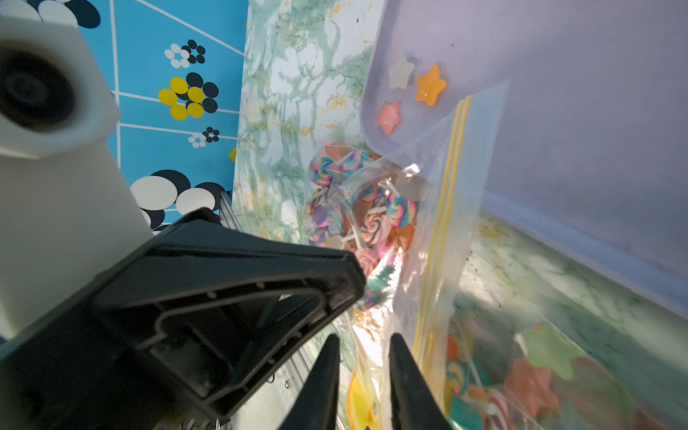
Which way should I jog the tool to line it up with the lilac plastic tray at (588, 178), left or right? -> right
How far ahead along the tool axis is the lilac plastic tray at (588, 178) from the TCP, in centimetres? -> 4.0
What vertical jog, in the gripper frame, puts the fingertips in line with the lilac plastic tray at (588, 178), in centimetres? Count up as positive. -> 5.2
